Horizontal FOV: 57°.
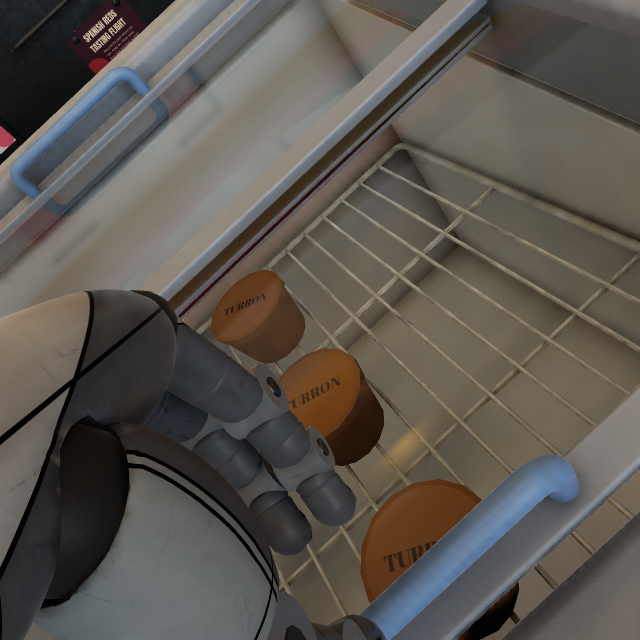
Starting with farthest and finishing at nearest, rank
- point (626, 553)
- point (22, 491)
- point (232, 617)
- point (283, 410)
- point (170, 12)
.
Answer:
1. point (170, 12)
2. point (626, 553)
3. point (283, 410)
4. point (232, 617)
5. point (22, 491)

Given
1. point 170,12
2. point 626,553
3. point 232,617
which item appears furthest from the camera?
point 170,12

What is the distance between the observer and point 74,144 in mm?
568

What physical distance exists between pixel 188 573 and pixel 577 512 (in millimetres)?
170

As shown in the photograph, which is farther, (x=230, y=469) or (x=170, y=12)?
(x=170, y=12)

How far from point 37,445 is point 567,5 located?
365 millimetres

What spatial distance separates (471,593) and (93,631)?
0.17 m

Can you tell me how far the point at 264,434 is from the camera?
0.574 ft

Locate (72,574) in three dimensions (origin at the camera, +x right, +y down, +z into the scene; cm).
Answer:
(-3.2, 3.3, 7.7)

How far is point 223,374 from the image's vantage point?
0.513ft

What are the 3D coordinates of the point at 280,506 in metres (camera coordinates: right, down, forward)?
(-0.013, 0.060, 0.191)

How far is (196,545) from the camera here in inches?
3.32

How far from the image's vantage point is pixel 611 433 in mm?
216

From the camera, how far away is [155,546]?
81 mm

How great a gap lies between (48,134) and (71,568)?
1.752 ft

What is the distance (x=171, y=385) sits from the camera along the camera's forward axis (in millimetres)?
149

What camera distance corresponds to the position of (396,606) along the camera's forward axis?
7.45 inches

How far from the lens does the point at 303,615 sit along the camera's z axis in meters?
0.12

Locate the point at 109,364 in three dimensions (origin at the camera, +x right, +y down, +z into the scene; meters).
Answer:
(-0.035, 0.007, 0.098)

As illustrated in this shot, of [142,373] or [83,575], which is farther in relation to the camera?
[142,373]

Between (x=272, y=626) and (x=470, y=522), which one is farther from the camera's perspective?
(x=470, y=522)

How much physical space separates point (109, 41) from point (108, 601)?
6.485 ft
